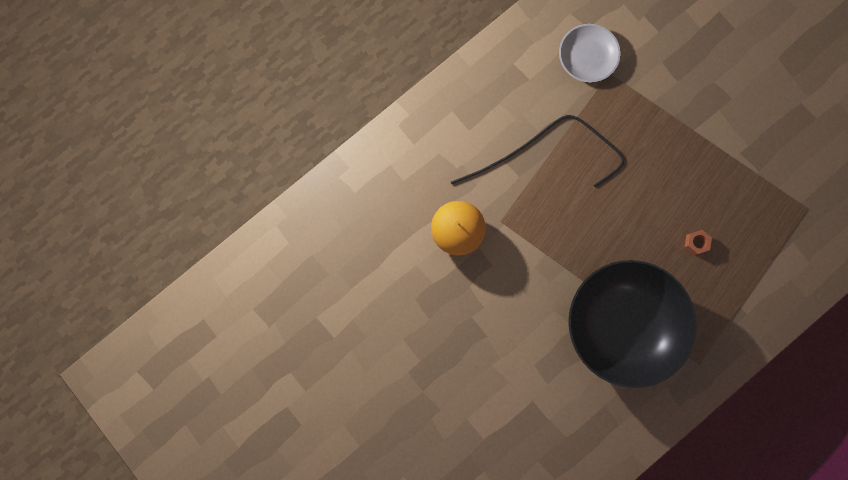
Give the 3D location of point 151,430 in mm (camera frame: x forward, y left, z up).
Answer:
(1034, 406, -284)

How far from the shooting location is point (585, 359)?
3.238 ft

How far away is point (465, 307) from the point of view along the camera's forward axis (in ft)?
3.421

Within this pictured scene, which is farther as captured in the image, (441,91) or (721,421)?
(721,421)

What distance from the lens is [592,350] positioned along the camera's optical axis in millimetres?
1013

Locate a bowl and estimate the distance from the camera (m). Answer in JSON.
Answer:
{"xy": [632, 324], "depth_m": 1.027}

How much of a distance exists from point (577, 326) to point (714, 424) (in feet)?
2.179

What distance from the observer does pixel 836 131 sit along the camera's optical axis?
1059 millimetres

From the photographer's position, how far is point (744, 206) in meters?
1.047

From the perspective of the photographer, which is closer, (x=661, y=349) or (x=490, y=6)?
(x=661, y=349)

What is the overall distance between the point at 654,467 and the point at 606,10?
0.976 metres

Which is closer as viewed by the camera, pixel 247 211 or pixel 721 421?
pixel 721 421

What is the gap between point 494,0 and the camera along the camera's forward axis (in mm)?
2084

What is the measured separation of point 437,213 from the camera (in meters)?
1.007

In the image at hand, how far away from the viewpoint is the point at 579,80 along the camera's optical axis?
106.2 centimetres

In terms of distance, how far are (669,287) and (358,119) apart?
1260mm

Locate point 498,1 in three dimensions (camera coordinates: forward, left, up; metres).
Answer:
(2.083, -0.224, 0.716)

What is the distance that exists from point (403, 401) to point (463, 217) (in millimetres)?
288
